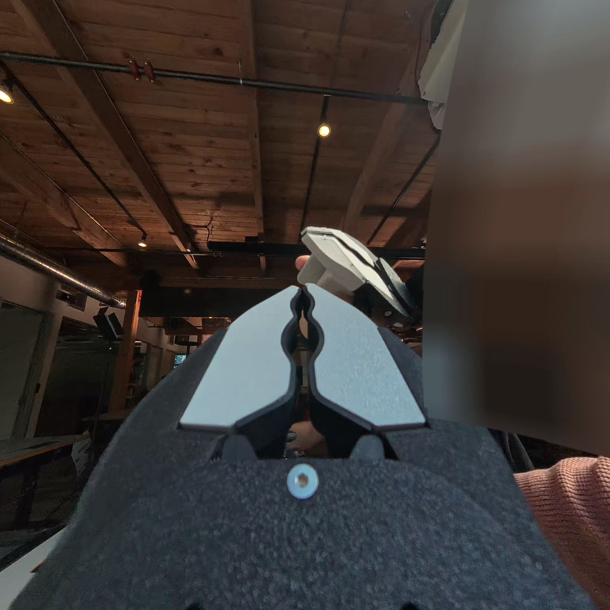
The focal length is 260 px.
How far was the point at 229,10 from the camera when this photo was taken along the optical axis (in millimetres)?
1690

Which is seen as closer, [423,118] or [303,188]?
[423,118]

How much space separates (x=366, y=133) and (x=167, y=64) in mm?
1774

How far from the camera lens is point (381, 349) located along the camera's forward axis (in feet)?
0.28

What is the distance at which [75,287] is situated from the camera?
157.99 inches

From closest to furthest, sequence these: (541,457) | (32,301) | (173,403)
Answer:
(173,403) → (541,457) → (32,301)

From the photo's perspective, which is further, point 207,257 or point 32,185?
point 207,257

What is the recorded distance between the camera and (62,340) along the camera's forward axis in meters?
4.94

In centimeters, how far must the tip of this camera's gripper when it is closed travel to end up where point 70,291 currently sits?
667.1

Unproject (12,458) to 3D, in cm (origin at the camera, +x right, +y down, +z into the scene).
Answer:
(-194.7, 102.5, 170.4)

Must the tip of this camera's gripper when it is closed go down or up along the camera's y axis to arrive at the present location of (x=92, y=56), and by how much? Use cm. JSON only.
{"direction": "up", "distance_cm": 183.6}

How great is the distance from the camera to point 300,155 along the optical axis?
2.79m

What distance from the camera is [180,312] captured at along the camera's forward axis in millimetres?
4940

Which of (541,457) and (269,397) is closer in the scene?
(269,397)

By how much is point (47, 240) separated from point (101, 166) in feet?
7.98

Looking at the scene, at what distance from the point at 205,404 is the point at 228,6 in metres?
2.59

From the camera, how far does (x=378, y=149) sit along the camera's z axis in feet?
8.43

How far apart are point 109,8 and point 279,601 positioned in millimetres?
2857

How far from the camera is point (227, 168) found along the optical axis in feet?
9.61

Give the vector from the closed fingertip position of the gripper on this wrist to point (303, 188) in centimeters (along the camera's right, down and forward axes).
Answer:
(-1.4, -147.0, 309.9)

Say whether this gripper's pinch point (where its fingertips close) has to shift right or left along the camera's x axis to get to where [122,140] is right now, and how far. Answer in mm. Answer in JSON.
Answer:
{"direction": "left", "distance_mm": 1687}

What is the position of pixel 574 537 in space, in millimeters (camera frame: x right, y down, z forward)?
(236, 203, 224)

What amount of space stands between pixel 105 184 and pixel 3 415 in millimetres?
3926

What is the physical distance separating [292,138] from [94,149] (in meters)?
2.05

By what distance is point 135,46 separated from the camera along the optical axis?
1.85m

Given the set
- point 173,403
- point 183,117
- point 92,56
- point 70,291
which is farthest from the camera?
point 70,291

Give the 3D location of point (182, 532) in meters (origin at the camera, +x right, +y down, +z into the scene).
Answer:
(-0.021, 0.038, 0.043)
